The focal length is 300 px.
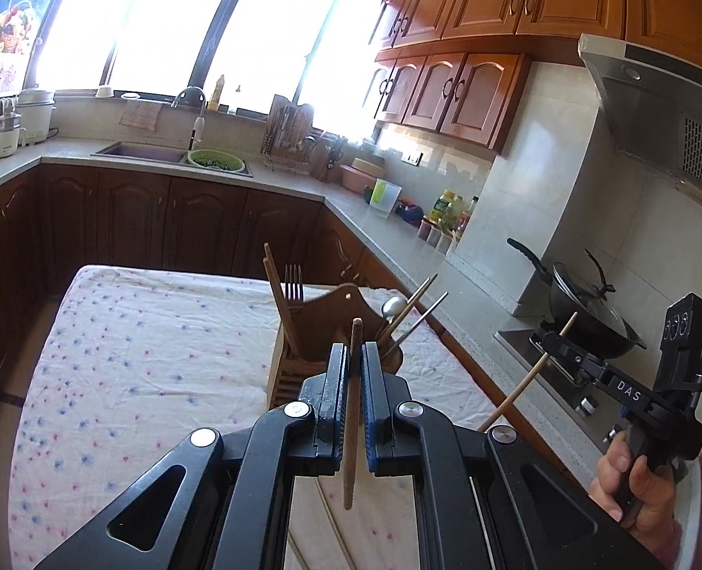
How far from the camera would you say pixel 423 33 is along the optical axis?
3.421ft

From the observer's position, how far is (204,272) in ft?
4.448

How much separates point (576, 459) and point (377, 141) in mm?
2210

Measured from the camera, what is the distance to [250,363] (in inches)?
17.40

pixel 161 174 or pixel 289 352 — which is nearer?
pixel 289 352

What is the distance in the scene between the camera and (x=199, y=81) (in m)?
1.383

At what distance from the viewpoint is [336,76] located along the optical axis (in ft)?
5.637

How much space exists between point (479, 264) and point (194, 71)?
1.900m

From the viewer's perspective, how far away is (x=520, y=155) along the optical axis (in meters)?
0.853

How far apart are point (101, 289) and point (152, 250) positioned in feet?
2.962

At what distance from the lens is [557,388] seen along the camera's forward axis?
0.532 m

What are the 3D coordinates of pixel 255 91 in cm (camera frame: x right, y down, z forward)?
(-60.8, -121.8, 157.5)

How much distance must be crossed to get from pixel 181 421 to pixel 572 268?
112.4cm

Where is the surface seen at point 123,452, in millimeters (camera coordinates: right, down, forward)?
(-252, 189, 229)

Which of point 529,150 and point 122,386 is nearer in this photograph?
point 122,386

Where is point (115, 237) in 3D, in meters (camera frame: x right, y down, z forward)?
(-1.069, -0.206, 1.063)

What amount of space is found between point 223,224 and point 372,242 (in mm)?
712

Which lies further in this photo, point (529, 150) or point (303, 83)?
point (303, 83)

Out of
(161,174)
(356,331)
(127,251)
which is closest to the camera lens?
(356,331)

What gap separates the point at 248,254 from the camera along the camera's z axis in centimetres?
140.7

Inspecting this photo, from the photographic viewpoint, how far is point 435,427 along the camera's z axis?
0.068 metres

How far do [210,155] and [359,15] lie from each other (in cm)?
144.6

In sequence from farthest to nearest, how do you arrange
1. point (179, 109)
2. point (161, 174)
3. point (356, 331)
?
point (179, 109), point (161, 174), point (356, 331)
